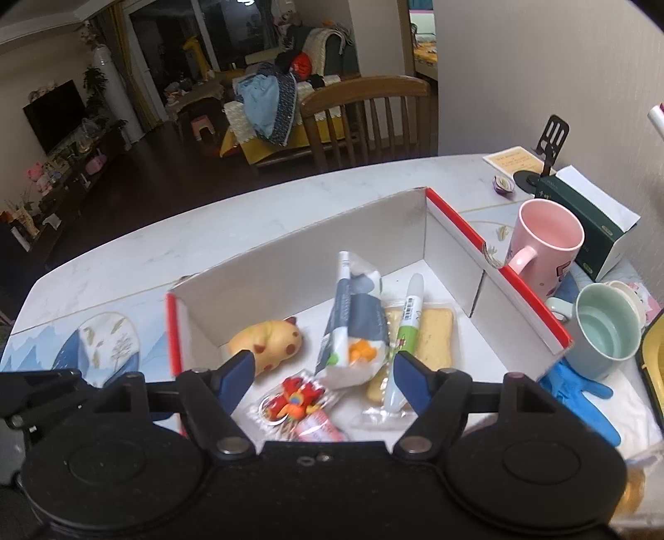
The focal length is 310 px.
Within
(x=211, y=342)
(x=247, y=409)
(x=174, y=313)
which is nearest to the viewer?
(x=174, y=313)

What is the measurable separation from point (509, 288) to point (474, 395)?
0.586 ft

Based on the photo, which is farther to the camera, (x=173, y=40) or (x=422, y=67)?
(x=173, y=40)

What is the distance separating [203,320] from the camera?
30.3cm

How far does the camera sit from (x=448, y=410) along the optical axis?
6.8 centimetres

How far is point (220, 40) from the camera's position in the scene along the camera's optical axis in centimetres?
318.8

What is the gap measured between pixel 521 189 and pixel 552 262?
0.250 meters

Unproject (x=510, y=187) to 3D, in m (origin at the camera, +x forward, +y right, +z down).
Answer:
(0.408, 0.289, -0.150)

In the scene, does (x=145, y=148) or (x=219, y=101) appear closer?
(x=219, y=101)

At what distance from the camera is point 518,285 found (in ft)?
0.682

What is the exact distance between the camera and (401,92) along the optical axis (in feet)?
2.815

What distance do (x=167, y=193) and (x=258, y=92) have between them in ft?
4.014

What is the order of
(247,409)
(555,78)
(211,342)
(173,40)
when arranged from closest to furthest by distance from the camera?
(247,409)
(211,342)
(555,78)
(173,40)

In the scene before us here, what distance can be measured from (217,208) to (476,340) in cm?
47.0

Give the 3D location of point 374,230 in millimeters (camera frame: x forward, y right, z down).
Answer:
(311, 49, -54)

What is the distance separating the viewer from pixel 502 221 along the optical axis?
1.282 ft

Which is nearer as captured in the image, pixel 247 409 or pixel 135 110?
pixel 247 409

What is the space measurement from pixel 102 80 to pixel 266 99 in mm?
3447

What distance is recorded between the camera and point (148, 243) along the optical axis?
1.684 ft

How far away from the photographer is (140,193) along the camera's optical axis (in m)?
2.334

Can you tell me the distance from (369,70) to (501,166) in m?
1.544

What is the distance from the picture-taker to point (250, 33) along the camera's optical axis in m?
3.196

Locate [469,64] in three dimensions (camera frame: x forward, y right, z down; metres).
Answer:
(0.606, 0.381, -0.585)
